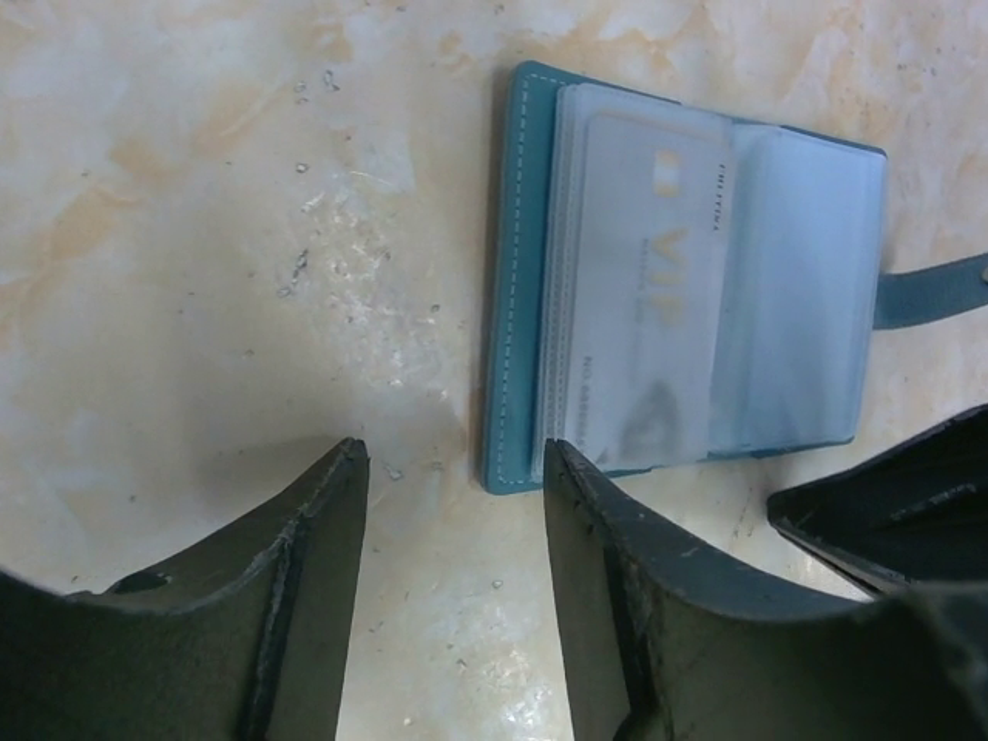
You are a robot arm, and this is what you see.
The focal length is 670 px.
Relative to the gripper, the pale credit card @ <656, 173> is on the right.
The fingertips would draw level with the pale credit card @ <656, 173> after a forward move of 6.6 cm.
